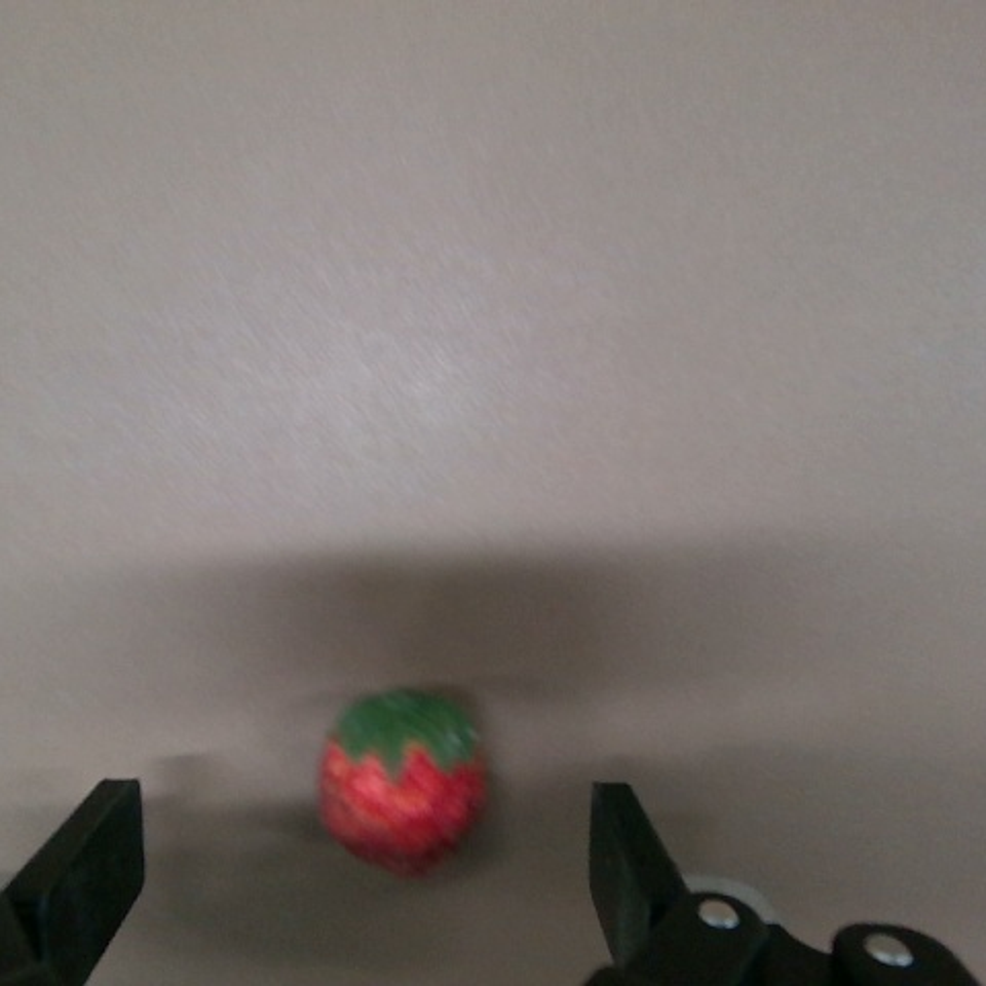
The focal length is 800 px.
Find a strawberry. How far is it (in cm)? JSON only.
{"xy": [403, 761], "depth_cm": 14.8}
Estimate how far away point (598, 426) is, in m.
0.165
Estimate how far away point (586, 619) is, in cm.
16.5
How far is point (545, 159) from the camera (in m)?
0.164
